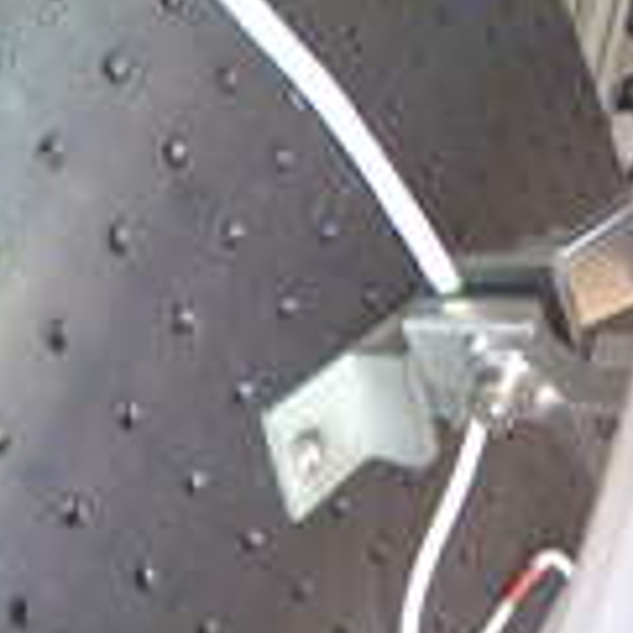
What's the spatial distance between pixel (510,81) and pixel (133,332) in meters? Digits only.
0.200

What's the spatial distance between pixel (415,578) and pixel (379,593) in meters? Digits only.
0.014

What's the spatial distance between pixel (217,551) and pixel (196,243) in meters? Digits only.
0.067

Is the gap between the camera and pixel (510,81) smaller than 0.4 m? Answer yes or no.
Yes

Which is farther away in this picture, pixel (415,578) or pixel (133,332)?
pixel (415,578)

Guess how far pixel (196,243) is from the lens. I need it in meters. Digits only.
0.149

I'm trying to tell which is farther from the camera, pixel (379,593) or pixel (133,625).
pixel (379,593)

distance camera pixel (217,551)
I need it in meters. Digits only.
0.152

